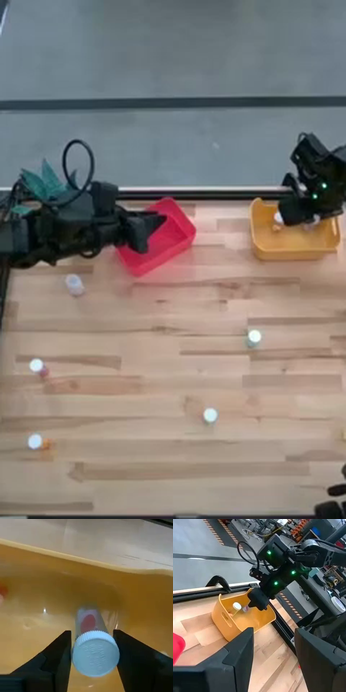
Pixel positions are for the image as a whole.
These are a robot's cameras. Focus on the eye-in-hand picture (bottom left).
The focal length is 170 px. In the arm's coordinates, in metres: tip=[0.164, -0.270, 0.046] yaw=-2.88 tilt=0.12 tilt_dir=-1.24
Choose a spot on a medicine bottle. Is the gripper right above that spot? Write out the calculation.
Medicine bottle: at (93, 647)
Going straight down, the gripper lands at: (96, 639)
Gap right in the picture ≈ -0.004 m
Gap up in the picture ≈ 0.004 m
Picture right, in the arm's axes = (cos(yaw), sin(yaw)) = (cos(-2.88), sin(-2.88)) = (-0.966, -0.259)
Picture up, in the arm's axes = (-sin(yaw), cos(yaw)) = (0.259, -0.966)
Move = gap right × picture right + gap up × picture up = -0.004 × (-0.966, -0.259) + 0.004 × (0.259, -0.966) = (0.005, -0.003) m
New position = tip + move = (0.164, -0.270) + (0.005, -0.003) = (0.169, -0.273) m
Distance to move = √(0.005² + (-0.003)²) = 0.006 m
Lined up (within 0.02 m)? 0.006 < 0.02, so yes
